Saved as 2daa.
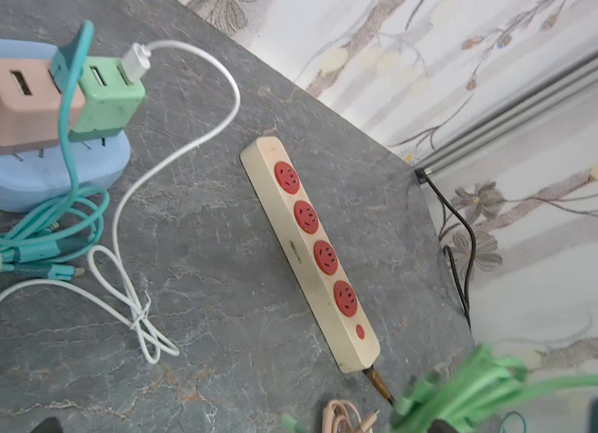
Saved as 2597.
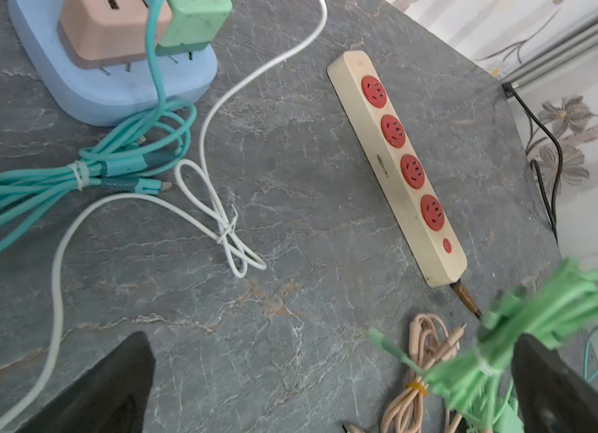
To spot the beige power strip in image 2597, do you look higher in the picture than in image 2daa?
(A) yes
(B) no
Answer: A
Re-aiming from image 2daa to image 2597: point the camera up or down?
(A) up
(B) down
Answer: B
